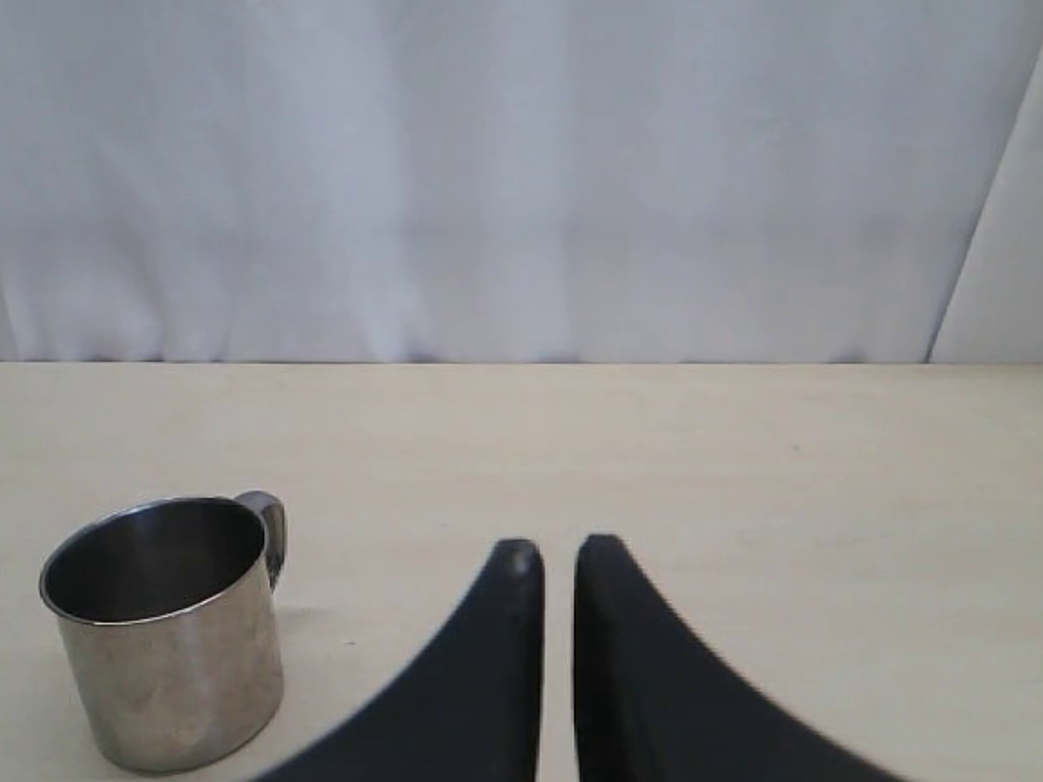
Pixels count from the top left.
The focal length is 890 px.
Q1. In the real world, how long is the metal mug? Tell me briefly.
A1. Best guess, 0.110 meters.

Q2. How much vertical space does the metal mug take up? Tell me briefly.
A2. It's 0.081 meters tall.

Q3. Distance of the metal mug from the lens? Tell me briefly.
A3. The depth is 0.405 meters.

